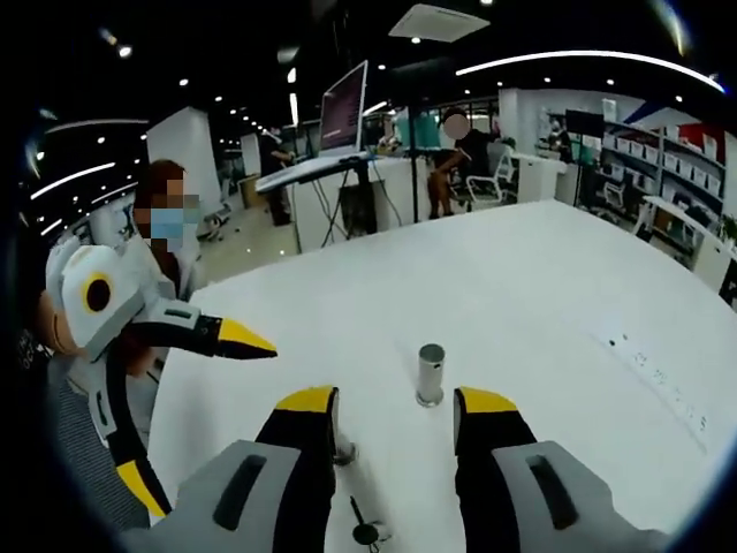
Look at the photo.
**Question:** When you look at this picture and think about how far things are from the camera, which would you say is nearer, the spot at pixel (x=184, y=364) or the spot at pixel (x=243, y=108)? Tell me briefly.
**Answer:** The spot at pixel (x=184, y=364) sits closer.

**Question:** Say the depth of the spot at pixel (x=386, y=417). [m] Tell me briefly.
**Answer:** Depth: 0.19m.

**Question:** depth from camera for the spot at pixel (x=268, y=396)
[m] Tell me briefly.
**Answer:** Close to 0.21m.

**Question:** how far away is the spot at pixel (x=542, y=395) from the camera in this shot
[m] Tell me briefly.
**Answer:** About 0.18m from the camera.

**Question:** How far is the spot at pixel (x=462, y=326) from me, looking through this camera? [m] Tell me briefly.
**Answer:** Looks like 0.28m.

**Question:** Can you estimate how far the spot at pixel (x=462, y=326) is from the spot at pixel (x=268, y=396)? [m] Tell me briefly.
**Answer:** About 0.23m, straight-line.

**Question:** Checking: how far is the spot at pixel (x=184, y=364) from the spot at pixel (x=386, y=417)? [m] Tell me briefly.
**Answer:** The distance is about 0.29m.

